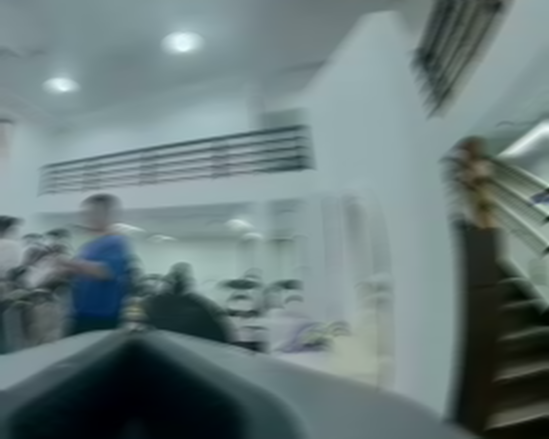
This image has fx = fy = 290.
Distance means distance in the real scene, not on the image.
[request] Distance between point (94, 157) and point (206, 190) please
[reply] Roughly 8.4 feet
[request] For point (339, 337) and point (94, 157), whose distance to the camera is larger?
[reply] Point (94, 157)
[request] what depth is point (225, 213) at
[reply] Roughly 17.2 feet
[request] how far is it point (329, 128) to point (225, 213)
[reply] Roughly 10.3 feet
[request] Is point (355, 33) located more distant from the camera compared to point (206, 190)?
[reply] No
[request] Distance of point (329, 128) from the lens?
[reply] Roughly 8.0 feet
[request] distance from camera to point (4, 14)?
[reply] Roughly 8.8 feet
